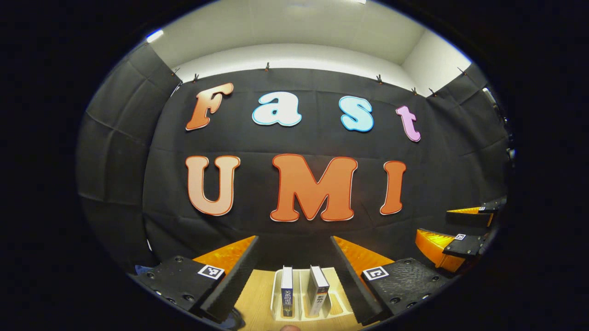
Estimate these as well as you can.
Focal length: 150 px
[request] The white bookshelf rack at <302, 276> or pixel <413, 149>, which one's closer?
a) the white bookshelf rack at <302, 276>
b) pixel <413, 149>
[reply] a) the white bookshelf rack at <302, 276>
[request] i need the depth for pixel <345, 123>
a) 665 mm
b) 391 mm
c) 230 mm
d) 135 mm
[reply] a) 665 mm
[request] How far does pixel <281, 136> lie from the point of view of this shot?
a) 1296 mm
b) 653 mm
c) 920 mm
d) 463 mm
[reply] b) 653 mm
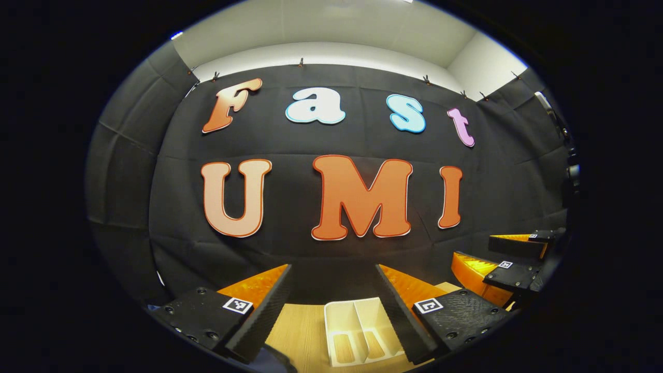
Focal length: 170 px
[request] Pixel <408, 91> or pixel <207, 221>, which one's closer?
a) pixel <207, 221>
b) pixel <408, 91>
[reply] a) pixel <207, 221>
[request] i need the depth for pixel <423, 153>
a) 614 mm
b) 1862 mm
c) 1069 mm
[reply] a) 614 mm
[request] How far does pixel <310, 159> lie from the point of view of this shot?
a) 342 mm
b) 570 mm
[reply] b) 570 mm
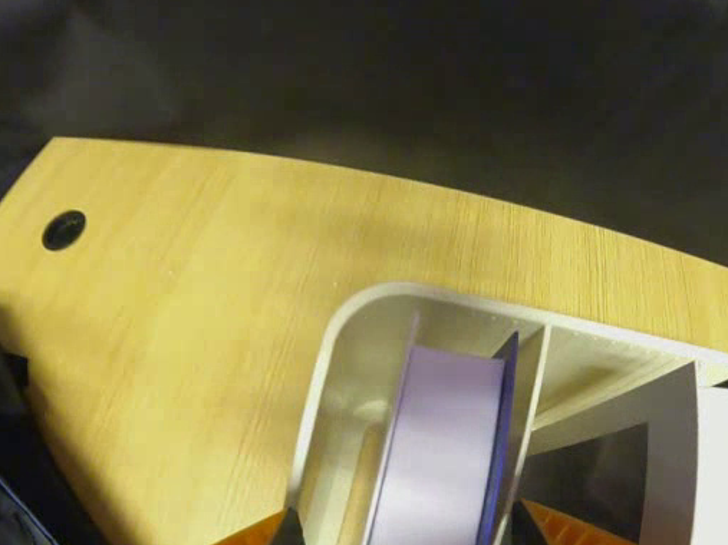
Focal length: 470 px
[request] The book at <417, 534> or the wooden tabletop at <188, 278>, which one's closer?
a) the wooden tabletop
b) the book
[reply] b) the book
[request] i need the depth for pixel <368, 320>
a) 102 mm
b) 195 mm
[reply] b) 195 mm
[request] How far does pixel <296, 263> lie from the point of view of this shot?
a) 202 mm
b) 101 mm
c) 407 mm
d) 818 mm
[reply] c) 407 mm
